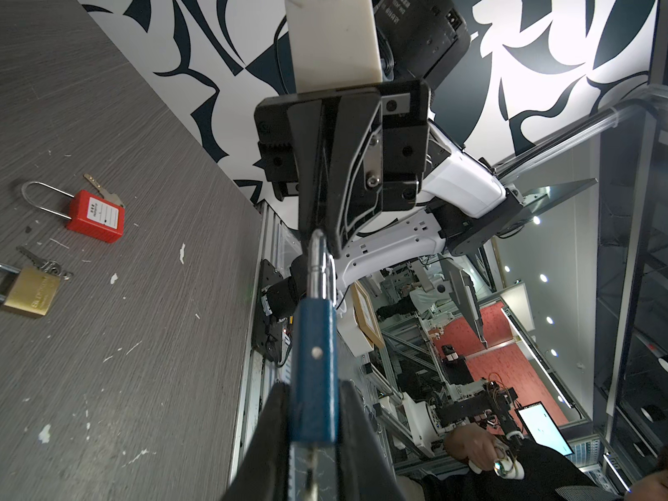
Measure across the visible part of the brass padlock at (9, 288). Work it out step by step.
Real span ≈ 3.1 cm
Edge pixels: (3, 307), (17, 268)
Span in the image = √((17 - 3)² + (307 - 268)²) = 41 px
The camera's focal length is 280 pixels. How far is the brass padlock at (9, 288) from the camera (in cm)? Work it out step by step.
Distance = focal length · real span / span in the image = 280 · 3.1 / 41 = 21.2 cm
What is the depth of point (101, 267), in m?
0.298
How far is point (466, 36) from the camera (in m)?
0.201
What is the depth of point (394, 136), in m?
0.161
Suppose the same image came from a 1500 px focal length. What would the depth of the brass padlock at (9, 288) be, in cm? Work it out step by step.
Distance = focal length · real span / span in the image = 1500 · 3.1 / 41 = 113.4 cm
